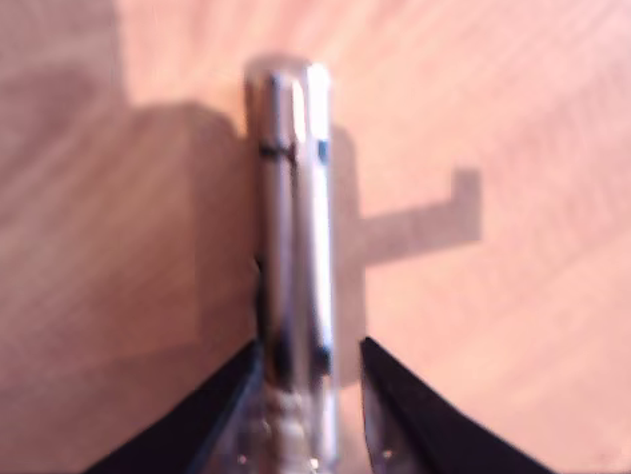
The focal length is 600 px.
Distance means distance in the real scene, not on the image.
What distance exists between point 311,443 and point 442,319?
48 millimetres

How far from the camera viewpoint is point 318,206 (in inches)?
5.50

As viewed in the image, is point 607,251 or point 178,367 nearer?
point 178,367

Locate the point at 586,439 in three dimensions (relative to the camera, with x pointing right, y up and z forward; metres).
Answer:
(0.082, -0.062, 0.188)

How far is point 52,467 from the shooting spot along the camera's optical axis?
0.453 ft

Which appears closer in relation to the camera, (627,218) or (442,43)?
(442,43)

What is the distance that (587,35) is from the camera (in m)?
0.163

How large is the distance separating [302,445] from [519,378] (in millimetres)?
69

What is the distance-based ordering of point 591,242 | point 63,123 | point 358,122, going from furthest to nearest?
point 591,242 > point 358,122 > point 63,123

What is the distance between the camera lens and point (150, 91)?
130 mm

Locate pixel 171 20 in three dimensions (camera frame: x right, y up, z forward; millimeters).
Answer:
(-31, 47, 129)

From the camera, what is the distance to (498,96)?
158 mm

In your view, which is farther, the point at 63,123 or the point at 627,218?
the point at 627,218

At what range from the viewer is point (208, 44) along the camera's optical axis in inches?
5.22

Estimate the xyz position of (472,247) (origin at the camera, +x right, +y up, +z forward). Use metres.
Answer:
(0.042, -0.003, 0.163)

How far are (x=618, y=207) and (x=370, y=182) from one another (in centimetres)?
7.7

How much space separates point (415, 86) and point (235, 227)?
5.7 centimetres

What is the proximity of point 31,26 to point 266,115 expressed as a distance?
51 millimetres

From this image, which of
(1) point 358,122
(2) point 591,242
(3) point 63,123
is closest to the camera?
(3) point 63,123

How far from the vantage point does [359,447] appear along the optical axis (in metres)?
0.164

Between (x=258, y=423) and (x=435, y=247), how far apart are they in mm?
68

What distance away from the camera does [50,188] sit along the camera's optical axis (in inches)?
5.02

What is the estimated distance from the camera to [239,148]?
5.46 inches
